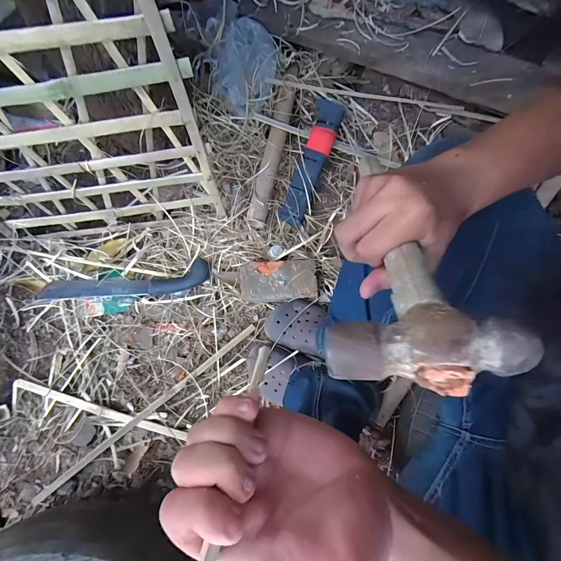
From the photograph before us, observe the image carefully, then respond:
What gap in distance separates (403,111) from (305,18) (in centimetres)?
34.3

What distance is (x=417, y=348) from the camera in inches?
5.59

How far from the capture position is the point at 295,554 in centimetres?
14.3

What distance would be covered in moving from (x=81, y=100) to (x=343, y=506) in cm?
63.5

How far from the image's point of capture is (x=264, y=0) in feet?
2.590

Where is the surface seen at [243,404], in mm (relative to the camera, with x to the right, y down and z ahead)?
(-21, 70, 170)

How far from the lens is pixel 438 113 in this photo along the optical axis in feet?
2.613

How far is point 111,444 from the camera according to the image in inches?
24.22

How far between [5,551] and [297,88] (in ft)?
3.464

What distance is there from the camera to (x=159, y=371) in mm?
667

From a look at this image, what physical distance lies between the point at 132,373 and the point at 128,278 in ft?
0.715

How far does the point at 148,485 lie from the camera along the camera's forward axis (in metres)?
0.619

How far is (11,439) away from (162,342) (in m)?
0.362

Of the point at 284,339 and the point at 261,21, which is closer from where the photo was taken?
the point at 284,339

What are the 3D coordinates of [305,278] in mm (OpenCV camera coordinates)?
(56, -5, 668)

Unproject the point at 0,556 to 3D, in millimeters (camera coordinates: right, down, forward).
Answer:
(-388, 384, 420)

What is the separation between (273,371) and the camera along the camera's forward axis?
616 mm

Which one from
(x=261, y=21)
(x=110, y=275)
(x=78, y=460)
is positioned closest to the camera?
(x=78, y=460)

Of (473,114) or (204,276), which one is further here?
(473,114)

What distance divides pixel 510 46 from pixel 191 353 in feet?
3.497

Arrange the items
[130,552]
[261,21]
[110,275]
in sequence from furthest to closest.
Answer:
1. [261,21]
2. [110,275]
3. [130,552]

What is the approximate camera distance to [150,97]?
19.72 inches
